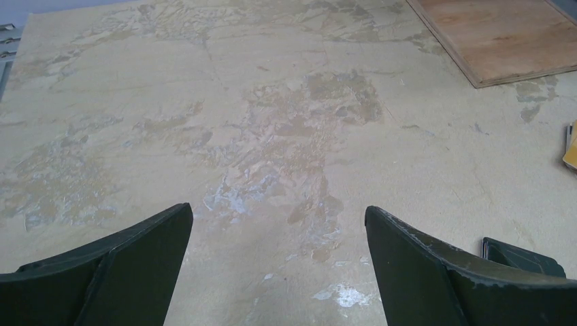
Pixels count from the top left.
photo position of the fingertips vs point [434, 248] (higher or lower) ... Higher
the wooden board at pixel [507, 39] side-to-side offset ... Right 27.0 cm
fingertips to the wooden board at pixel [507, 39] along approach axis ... 26.7 cm
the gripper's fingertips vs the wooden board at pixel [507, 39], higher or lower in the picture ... Lower
